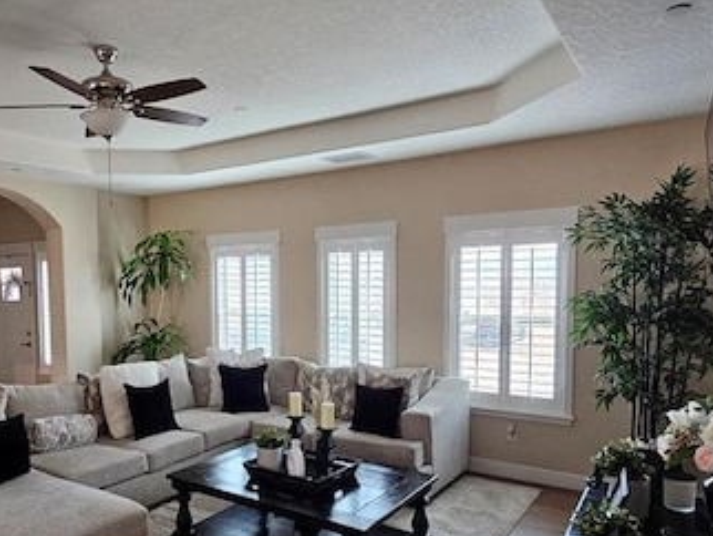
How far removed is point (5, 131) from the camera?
473 cm

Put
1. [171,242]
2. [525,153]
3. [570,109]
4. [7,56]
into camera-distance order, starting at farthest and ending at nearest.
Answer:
[171,242], [525,153], [570,109], [7,56]

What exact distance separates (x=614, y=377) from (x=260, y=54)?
9.98 feet

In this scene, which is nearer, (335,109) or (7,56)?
(7,56)

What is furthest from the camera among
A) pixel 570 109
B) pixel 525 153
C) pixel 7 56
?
pixel 525 153

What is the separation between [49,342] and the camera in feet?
21.3

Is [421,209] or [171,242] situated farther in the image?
[171,242]

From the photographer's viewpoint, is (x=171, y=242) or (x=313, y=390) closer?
(x=313, y=390)

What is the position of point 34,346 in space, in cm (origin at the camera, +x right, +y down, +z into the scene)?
(-405, 98, 680)

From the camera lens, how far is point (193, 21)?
2950mm

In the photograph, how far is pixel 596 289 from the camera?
486 cm

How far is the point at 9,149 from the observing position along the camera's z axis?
188 inches

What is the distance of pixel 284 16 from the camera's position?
3005 millimetres

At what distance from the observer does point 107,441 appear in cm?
416

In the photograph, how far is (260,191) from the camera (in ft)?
20.9

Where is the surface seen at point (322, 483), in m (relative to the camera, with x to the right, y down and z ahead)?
(-0.21, 1.24, 3.33)

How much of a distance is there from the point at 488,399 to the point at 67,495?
11.5 feet

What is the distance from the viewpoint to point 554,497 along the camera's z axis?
473 centimetres

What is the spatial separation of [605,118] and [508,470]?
109 inches

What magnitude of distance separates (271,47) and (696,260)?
3167mm

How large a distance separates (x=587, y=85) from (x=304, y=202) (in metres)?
3.03

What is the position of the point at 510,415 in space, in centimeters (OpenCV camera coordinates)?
(121, 123, 516)

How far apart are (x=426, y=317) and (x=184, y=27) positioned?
3.31 m
